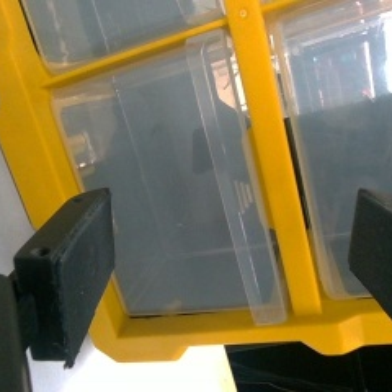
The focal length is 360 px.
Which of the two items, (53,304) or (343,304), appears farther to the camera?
(343,304)

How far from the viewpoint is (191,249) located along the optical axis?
156mm

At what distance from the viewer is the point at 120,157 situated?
152 mm

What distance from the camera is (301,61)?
5.01 inches

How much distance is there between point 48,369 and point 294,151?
0.472ft

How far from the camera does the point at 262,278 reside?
0.142 meters

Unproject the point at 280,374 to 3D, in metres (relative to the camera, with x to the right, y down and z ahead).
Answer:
(0.372, 0.789, 1.557)

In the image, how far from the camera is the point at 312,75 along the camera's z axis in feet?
0.420

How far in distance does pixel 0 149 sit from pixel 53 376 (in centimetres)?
10.6

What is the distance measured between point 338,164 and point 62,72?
0.390ft

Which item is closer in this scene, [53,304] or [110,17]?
[53,304]

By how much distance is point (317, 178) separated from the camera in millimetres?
137

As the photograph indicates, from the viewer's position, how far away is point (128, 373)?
0.716 feet

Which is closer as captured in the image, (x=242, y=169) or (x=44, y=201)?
(x=242, y=169)

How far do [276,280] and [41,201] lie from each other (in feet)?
0.349

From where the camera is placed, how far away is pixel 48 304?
71 millimetres

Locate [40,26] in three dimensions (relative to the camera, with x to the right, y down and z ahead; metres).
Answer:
(-0.065, -0.071, 0.148)
